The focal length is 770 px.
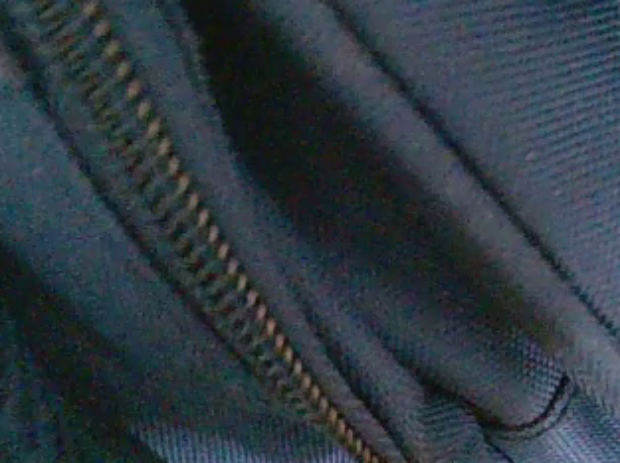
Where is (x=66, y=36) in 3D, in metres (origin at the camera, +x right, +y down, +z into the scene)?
(-0.020, -0.017, 0.068)

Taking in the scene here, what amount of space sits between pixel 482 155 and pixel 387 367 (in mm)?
28

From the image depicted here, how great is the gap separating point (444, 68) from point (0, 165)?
43 millimetres

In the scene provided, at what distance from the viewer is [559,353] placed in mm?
92

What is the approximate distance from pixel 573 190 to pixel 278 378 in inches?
1.54

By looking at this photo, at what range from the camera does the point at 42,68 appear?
0.069 metres

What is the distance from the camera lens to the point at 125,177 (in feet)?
0.241

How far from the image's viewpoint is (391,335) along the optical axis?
92 mm

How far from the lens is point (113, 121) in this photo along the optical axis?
0.232ft

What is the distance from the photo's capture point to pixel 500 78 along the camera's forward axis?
7.9 centimetres

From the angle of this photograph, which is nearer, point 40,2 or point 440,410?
point 40,2

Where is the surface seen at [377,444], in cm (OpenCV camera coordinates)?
(0.8, 2.4, 8.6)

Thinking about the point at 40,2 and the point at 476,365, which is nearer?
the point at 40,2

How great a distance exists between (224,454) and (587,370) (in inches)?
1.81

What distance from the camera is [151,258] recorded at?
7.8cm

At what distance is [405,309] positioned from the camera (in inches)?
3.57

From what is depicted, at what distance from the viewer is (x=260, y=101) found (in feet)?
0.263

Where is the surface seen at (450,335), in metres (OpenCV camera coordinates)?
(0.017, 0.013, 0.092)
